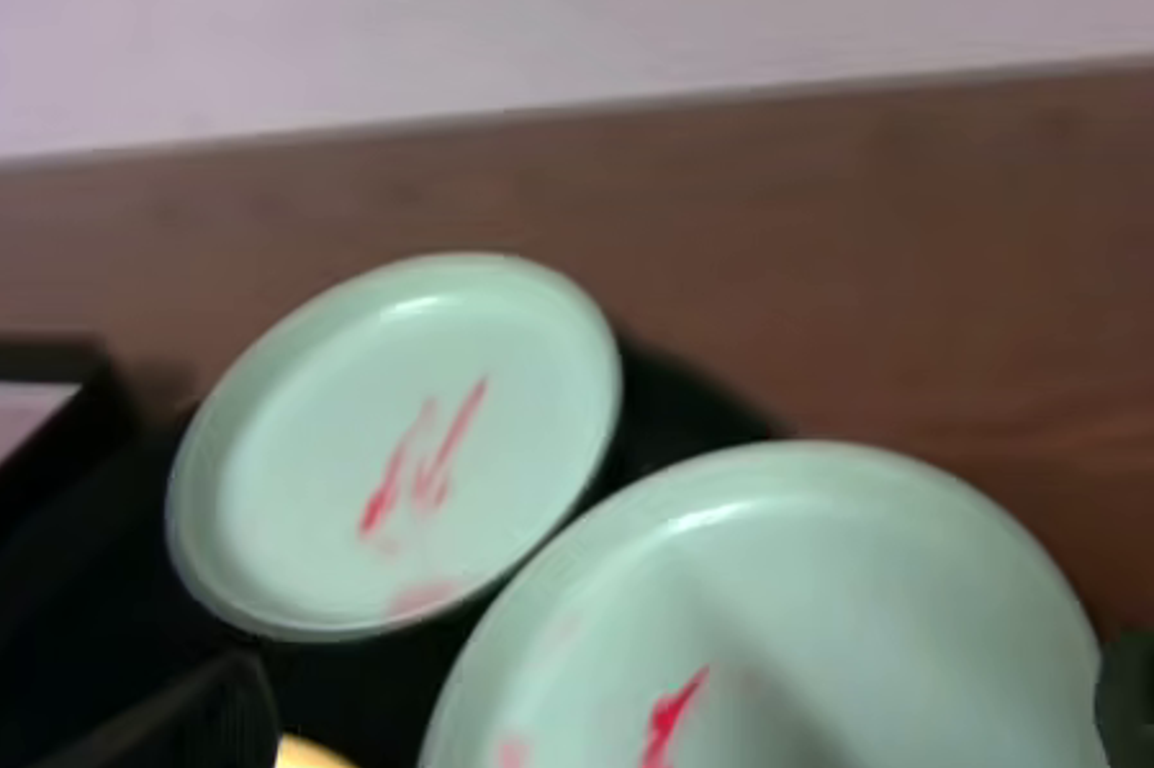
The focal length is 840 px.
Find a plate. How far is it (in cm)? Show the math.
Position in the image: (402, 430)
Edges: (190, 590), (594, 307)
Apparent span = sqrt((594 - 190)**2 + (590 - 307)**2) = 493 px
True span ~ 18.7 cm
Distance from the camera = focal length * true span / apparent span = 840 * 18.7 / 493 = 31.9 cm
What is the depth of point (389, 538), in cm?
31.9
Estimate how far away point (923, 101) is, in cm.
53.2
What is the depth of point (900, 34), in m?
0.545
